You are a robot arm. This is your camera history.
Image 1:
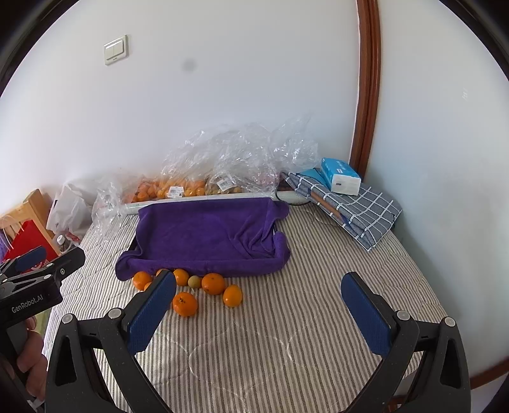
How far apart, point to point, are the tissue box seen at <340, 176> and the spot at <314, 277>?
Measured in 3D, the distance from the tissue box seen at <340, 176> to the spot at <314, 277> is 11.5 inches.
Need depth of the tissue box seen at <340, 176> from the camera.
The camera is separated from the tissue box seen at <340, 176> by 19.4 inches.
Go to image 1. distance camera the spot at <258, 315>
The scene depth at the spot at <258, 315> is 11.6 inches.
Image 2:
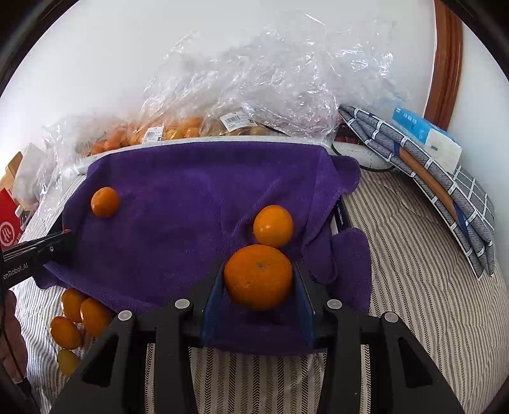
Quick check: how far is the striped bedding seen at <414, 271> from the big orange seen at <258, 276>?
The distance separating the striped bedding seen at <414, 271> and the big orange seen at <258, 276> is roughly 6.2 inches.
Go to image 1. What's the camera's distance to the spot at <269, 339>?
The spot at <269, 339> is at a depth of 10.2 inches.
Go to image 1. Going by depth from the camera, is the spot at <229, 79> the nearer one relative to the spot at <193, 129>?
yep
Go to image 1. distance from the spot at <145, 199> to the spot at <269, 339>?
distance from the spot at <145, 199> to the spot at <269, 339> is roughly 21.2 inches
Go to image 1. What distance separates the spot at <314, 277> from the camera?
The range from the camera to the spot at <314, 277> is 13.8 inches.
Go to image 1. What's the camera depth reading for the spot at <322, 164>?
Looking through the camera, the spot at <322, 164> is about 24.5 inches away.
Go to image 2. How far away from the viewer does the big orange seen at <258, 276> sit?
The distance between the lens and the big orange seen at <258, 276> is 3.9 inches.
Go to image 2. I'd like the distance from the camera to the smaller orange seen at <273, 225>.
The range from the camera to the smaller orange seen at <273, 225> is 5.7 inches.
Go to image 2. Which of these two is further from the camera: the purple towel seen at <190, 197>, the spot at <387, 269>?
Checking the purple towel seen at <190, 197> against the spot at <387, 269>, the farther from the camera turns out to be the purple towel seen at <190, 197>.
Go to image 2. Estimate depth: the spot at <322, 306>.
The camera is separated from the spot at <322, 306> by 3.0 inches.
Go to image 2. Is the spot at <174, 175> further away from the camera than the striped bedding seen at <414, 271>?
yep
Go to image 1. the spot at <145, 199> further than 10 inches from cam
yep
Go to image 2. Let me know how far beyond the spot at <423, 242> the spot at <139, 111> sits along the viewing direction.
Relative to the camera, the spot at <139, 111> is deeper than the spot at <423, 242> by 6.4 inches.
